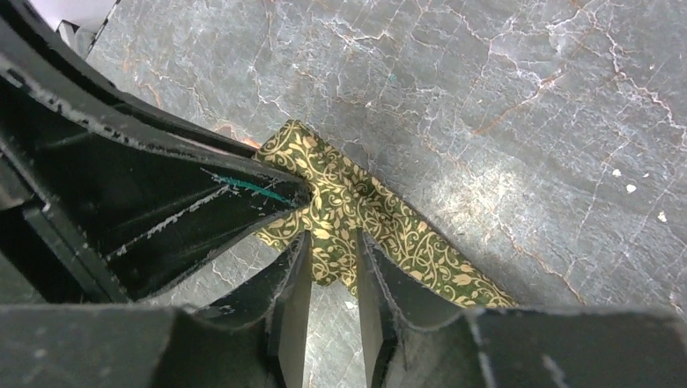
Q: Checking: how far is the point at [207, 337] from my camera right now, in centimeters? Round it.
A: Looks like 4 cm.
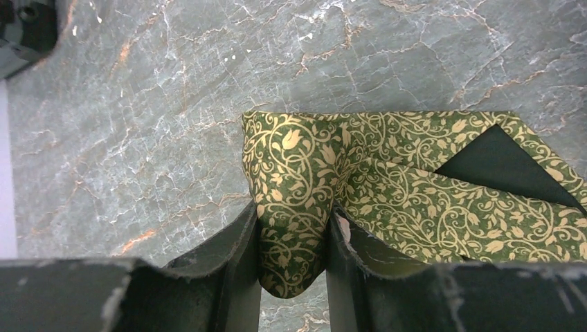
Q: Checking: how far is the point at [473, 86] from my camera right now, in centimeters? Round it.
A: Looks like 14 cm.
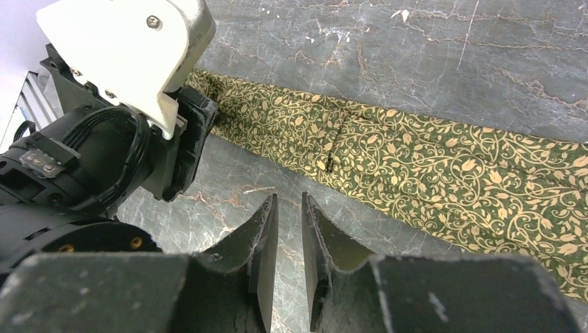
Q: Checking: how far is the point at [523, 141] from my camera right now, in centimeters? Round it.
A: Looks like 16 cm.
